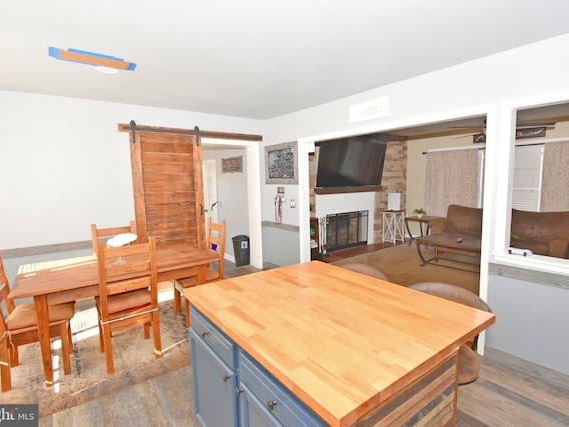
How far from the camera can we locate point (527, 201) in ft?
17.7

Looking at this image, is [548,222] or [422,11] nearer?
[422,11]

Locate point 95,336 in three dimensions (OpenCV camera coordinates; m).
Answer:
(-1.80, 1.17, 2.93)

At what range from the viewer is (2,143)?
3.11 metres

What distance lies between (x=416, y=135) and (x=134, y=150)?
5.66 metres

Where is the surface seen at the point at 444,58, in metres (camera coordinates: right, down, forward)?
(1.26, -1.22, 2.38)

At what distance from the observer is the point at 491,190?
2.40 meters

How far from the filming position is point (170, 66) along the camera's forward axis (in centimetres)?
250

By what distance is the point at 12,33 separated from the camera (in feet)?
6.32

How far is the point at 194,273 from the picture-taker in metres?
2.84

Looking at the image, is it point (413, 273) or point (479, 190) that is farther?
point (479, 190)

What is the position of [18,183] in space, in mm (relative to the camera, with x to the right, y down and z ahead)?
(-2748, -311, 3201)

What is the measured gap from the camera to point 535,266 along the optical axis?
223 cm

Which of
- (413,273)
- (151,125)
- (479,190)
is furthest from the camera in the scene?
(479,190)

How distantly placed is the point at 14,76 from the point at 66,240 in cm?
168

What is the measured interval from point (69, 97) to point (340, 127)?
3.04 metres

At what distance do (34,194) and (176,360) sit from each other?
238cm

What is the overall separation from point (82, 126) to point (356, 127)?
121 inches

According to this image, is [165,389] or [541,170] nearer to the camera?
[165,389]

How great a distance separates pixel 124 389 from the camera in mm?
2188

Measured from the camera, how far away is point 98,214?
3.61m

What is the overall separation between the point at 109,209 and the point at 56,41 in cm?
205

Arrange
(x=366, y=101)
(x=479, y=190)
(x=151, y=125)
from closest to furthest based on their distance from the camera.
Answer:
(x=366, y=101) < (x=151, y=125) < (x=479, y=190)
